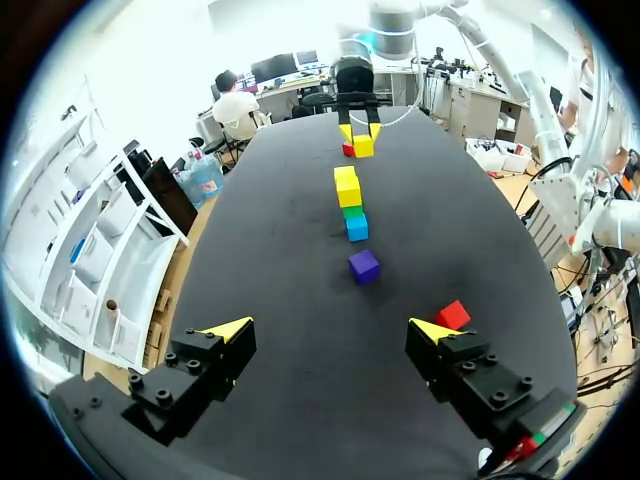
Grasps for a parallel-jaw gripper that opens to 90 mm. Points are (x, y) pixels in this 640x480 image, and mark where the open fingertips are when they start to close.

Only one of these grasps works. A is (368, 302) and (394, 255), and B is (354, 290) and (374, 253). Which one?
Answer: B

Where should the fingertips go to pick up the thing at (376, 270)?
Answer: [[346, 279], [380, 262]]

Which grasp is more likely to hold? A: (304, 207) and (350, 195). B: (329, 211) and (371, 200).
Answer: B

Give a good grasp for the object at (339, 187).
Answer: [[331, 197], [364, 191]]

